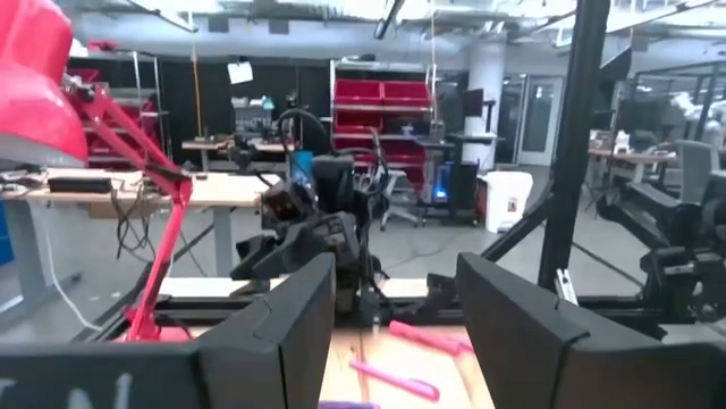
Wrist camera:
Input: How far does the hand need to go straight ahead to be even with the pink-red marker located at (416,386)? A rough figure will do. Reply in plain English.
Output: It's 28 cm.
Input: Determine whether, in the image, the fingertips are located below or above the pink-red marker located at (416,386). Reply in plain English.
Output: The fingertips appear above the pink-red marker located at (416,386) in the image.
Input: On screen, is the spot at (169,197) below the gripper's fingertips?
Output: No.
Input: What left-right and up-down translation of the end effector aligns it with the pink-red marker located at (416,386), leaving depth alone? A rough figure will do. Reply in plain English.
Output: Approximately 6 cm right and 34 cm down.
